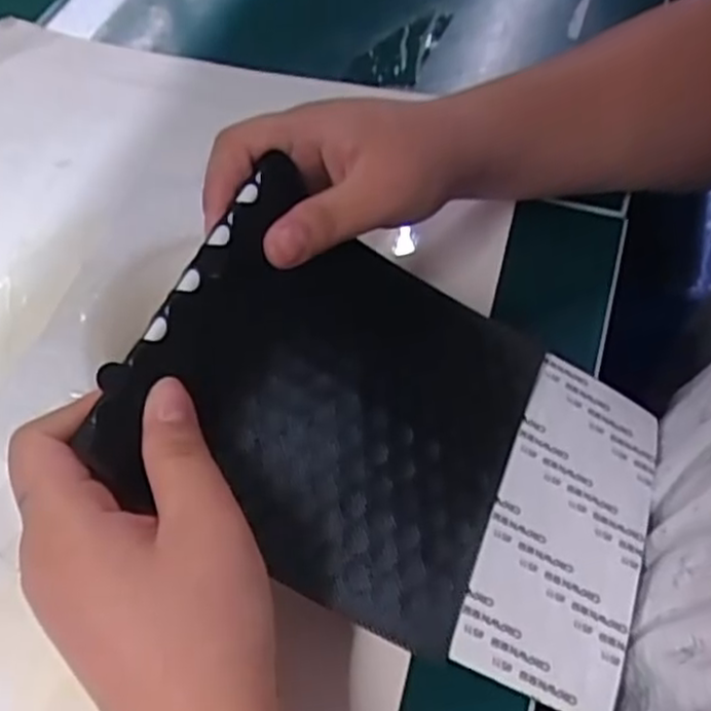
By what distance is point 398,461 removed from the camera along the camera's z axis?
0.28 metres

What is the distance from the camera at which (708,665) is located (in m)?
0.24

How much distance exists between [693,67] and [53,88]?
354 millimetres

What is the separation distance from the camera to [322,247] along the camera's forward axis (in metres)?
0.28

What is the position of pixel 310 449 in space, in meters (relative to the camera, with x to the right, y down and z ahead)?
(-0.016, 0.033, 0.268)

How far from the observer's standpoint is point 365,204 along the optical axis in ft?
0.93

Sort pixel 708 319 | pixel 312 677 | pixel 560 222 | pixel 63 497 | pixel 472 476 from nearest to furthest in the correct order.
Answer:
pixel 63 497, pixel 312 677, pixel 472 476, pixel 560 222, pixel 708 319

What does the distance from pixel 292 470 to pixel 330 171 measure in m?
0.12

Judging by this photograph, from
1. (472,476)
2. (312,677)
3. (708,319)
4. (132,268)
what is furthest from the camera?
(708,319)

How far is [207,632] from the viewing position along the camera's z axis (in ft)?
0.66

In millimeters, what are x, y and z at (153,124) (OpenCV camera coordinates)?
(-123, -140, 452)

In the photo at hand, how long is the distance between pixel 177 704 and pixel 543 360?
7.85 inches

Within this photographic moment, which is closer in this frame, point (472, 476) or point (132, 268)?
point (472, 476)

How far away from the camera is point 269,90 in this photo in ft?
1.55

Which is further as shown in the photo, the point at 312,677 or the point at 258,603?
the point at 312,677

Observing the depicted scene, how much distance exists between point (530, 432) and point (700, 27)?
0.731 ft

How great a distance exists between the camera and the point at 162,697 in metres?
0.20

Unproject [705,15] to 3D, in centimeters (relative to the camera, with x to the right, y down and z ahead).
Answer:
(17.0, -16.5, 37.4)

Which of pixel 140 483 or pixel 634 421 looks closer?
pixel 140 483

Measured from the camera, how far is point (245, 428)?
0.850ft

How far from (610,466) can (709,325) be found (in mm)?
817

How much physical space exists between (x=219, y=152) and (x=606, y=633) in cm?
22.6

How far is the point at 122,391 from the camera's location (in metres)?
0.23
